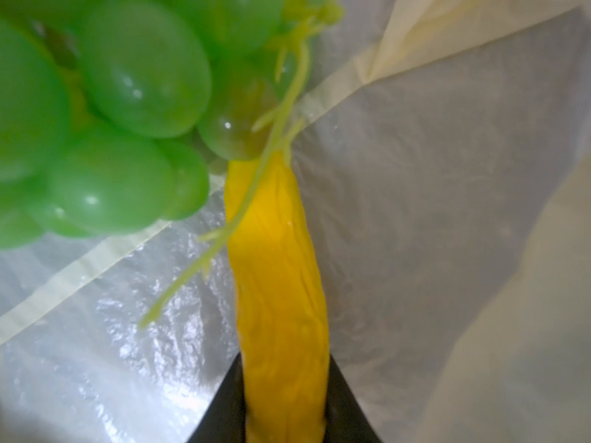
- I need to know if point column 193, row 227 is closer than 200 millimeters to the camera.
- yes
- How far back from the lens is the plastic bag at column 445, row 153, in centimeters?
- about 8.7 centimeters
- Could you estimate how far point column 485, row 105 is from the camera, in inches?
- about 3.4 inches
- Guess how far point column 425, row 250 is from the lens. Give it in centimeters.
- about 9.3 centimeters
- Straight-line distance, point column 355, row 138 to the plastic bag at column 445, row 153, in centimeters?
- about 3.2 centimeters
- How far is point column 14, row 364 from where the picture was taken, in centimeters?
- about 9.0 centimeters
